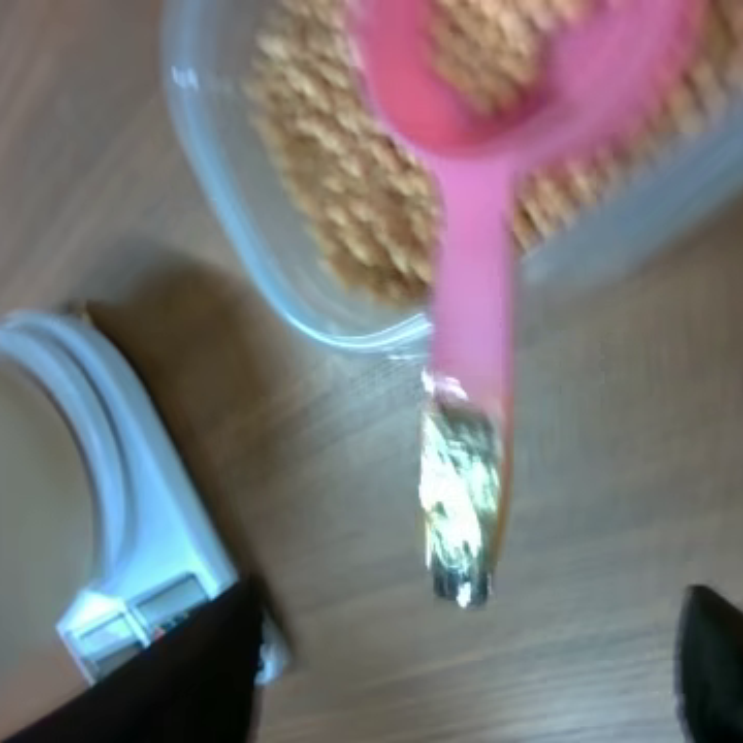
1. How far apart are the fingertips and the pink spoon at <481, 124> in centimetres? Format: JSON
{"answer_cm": 10.9}
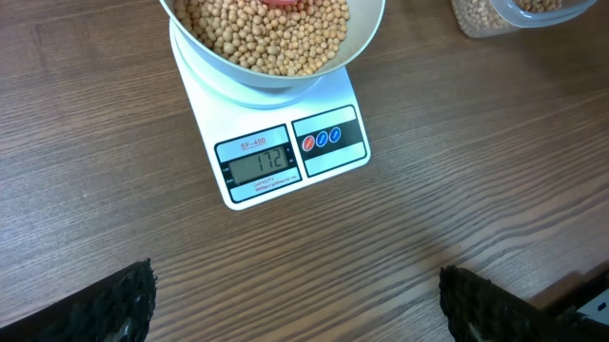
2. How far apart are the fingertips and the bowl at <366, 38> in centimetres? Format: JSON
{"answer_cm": 19.1}
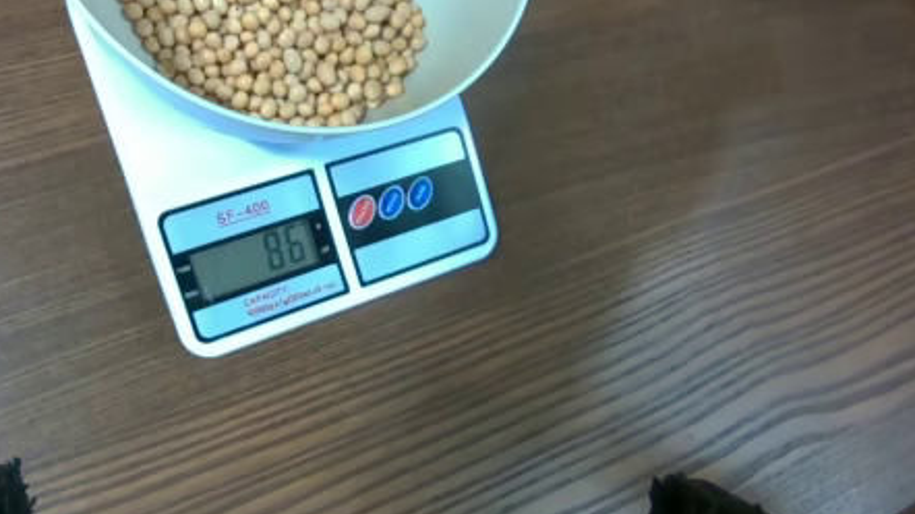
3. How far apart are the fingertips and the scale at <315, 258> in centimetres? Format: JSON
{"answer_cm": 19.9}
